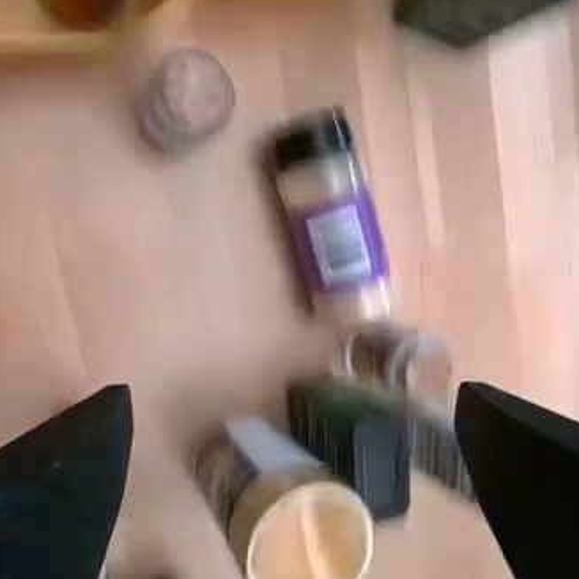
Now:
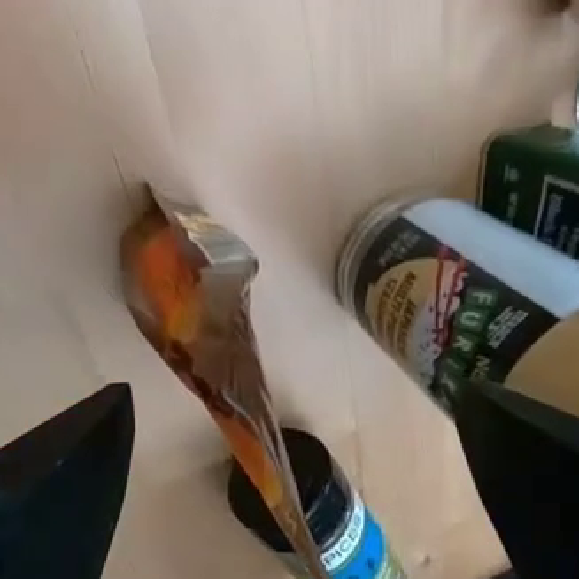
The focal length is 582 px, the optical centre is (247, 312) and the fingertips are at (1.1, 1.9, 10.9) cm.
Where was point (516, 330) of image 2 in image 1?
[242, 483]
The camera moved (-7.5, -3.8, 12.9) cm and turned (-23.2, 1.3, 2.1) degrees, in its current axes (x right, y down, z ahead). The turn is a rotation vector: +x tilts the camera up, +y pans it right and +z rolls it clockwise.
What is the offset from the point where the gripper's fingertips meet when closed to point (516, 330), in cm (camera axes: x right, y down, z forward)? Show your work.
Same point in image 1: (242, 483)
Lens distortion: small
Without the rotation = (242, 483) rotated by (23.2, -1.3, -2.1) degrees = (231, 243)
Parallax in x = 231 − 516 = -285 px
Pixels from centre = 231 − 247 = -16 px
Depth = (focal length × move right − pixels from centre × move ahead) / parallax = (582 × (-7.5) − (-16) × 12.9) / (-285) = (-4365 − (-206.4)) / (-285) = -4158.6 / (-285) = 14.6 cm
Right of the camera = (x − centre x) × depth / focal length = (516 − 247) × 14.6 / 582 = 6.7 cm
Down from the camera = (y − centre y) × depth / focal length = (330 − 312) × 14.6 / 582 = 0.5 cm
Offset = (right, down, depth) − fingertips = (6.7, 0.5, 14.6) − (1.1, 1.9, 10.9) = (5.6, -1.4, 3.7) cm
Between the fingers? no
